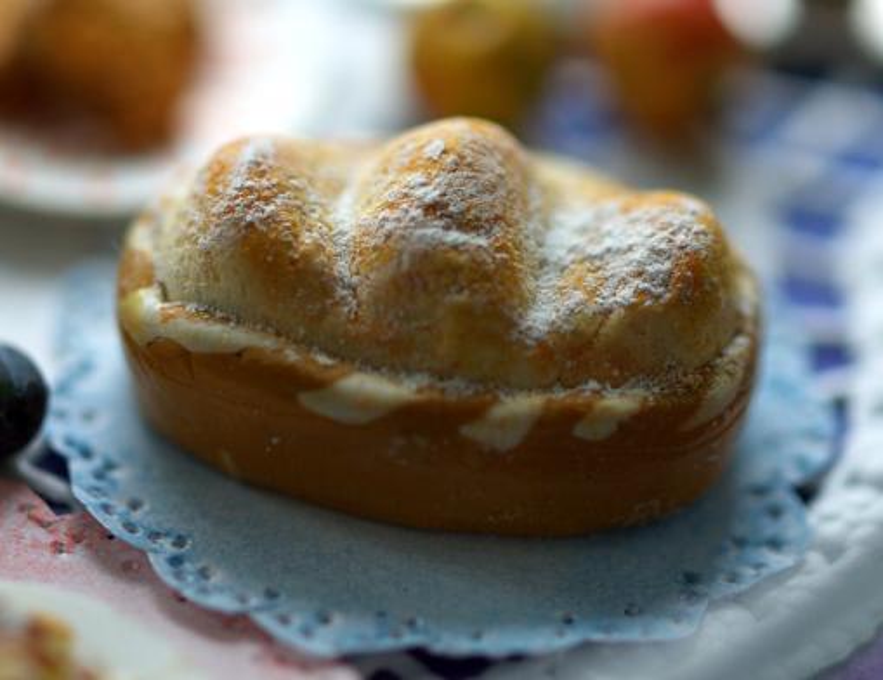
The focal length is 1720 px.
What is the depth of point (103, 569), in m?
0.054
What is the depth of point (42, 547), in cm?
5.5
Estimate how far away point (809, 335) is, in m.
0.069
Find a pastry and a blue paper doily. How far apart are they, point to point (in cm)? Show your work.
Pastry: pixel (441, 332), depth ≈ 5.4 cm
Blue paper doily: pixel (425, 569), depth ≈ 5.5 cm
Offset across the image ≈ 0.8 cm
Depth offset = 5.5 − 5.4 = 0.1 cm
Straight-line distance = √(offset across the image² + depth offset²) = √(0.8² + 0.1²) = 0.8 cm
